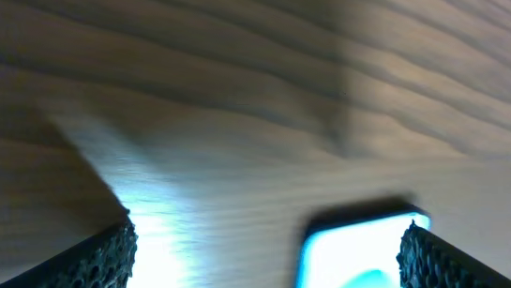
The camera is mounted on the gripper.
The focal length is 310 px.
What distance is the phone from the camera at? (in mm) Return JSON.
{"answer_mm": 141}

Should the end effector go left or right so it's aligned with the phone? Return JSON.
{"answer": "right"}

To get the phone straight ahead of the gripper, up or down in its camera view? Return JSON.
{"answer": "down"}

